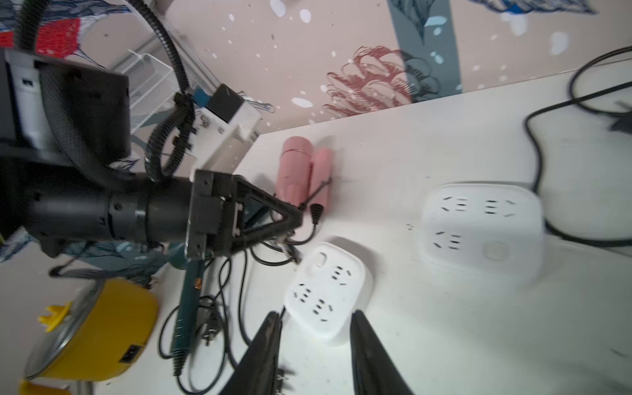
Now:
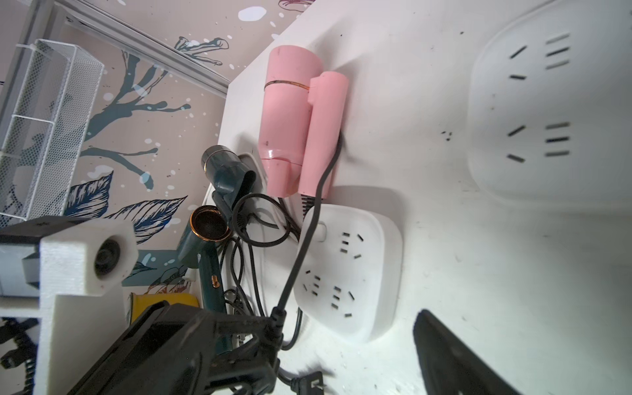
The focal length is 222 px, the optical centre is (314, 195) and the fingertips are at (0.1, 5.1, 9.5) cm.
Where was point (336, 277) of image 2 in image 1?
[323, 293]
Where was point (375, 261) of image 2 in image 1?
[354, 289]
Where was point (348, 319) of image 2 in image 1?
[323, 323]
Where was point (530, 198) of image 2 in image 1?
[440, 265]
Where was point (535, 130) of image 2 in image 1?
[447, 235]
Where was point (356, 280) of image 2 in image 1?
[337, 298]
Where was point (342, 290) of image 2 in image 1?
[324, 303]
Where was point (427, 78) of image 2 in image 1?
[405, 192]
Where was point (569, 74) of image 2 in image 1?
[463, 216]
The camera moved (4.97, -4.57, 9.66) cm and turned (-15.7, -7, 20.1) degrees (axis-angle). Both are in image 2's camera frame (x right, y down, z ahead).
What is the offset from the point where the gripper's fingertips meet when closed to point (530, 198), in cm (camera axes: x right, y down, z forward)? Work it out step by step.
In image 1: (440, 265)
Lens distortion: small
Corrected for the turn = (440, 265) rotated by (15.7, 7, -20.1) degrees = (482, 152)
Disparity in x = 482 - 530 = -48 px
Pixels from centre = 482 - 314 = 168 px
Depth = (focal length · move right - pixels from centre · move ahead) / disparity = (222 · 4.97 - 168 · 9.66) / (-48) = (1103.34 - 1622.88) / (-48) = -519.54 / (-48) = 10.8 cm
Right of the camera = (x - centre x) · depth / focal length = (530 - 314) · 10.8 / 222 = 10.5 cm
Down from the camera = (y - centre y) · depth / focal length = (198 - 195) · 10.8 / 222 = 0.1 cm
Offset = (right, down, depth) - fingertips = (10.5, 0.1, 10.8) - (0.1, 5.1, 9.5) = (10.4, -5.0, 1.3) cm
Between the fingers? no
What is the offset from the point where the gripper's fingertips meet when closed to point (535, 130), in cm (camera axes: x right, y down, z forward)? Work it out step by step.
In image 1: (447, 235)
Lens distortion: small
Corrected for the turn = (447, 235) rotated by (15.7, 7, -20.1) degrees = (485, 117)
Disparity in x = 485 - 535 = -50 px
Pixels from centre = 485 - 314 = 171 px
Depth = (focal length · move right - pixels from centre · move ahead) / disparity = (222 · 4.97 - 171 · 9.66) / (-50) = (1103.34 - 1651.86) / (-50) = -548.52 / (-50) = 11.0 cm
Right of the camera ≈ 11.0 cm
Down from the camera ≈ -3.0 cm
Offset = (right, down, depth) - fingertips = (11.0, -3.0, 11.0) - (0.1, 5.1, 9.5) = (10.9, -8.1, 1.5) cm
Between the fingers? no
